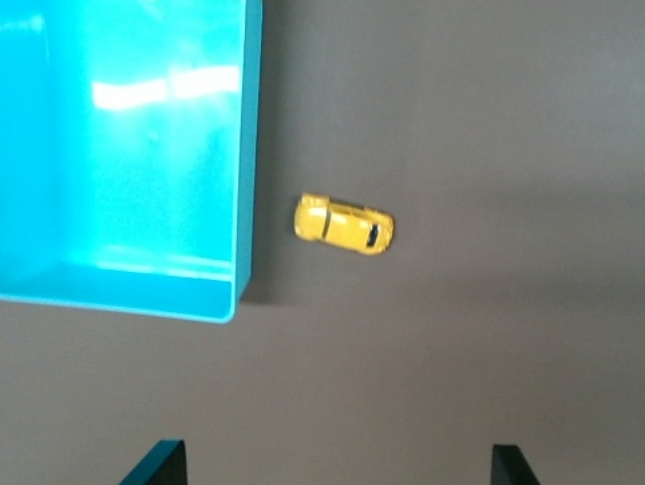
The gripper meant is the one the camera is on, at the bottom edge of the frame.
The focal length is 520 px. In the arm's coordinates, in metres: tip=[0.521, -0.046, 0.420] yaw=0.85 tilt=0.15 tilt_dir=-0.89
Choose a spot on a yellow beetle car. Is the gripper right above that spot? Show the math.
Yellow beetle car: pixel (363, 231)
Where the gripper would land: (372, 247)
Offset right in the image ≈ -0.009 m
Offset up in the image ≈ 0.019 m
Image right, in the arm's axes = (cos(yaw), sin(yaw)) = (cos(0.85), sin(0.85)) = (0.660, 0.751)
Image up, in the arm's axes = (-sin(yaw), cos(yaw)) = (-0.751, 0.660)
Move = offset right × image right + offset up × image up = -0.009 × (0.660, 0.751) + 0.019 × (-0.751, 0.660) = (-0.020, 0.006) m
Target = tip + move = (0.521, -0.046) + (-0.020, 0.006) = (0.501, -0.040) m
Length of the move = √((-0.020)² + 0.006²) = 0.021 m
Lined up (within 0.02 m)? 0.021 ≥ 0.02, so no
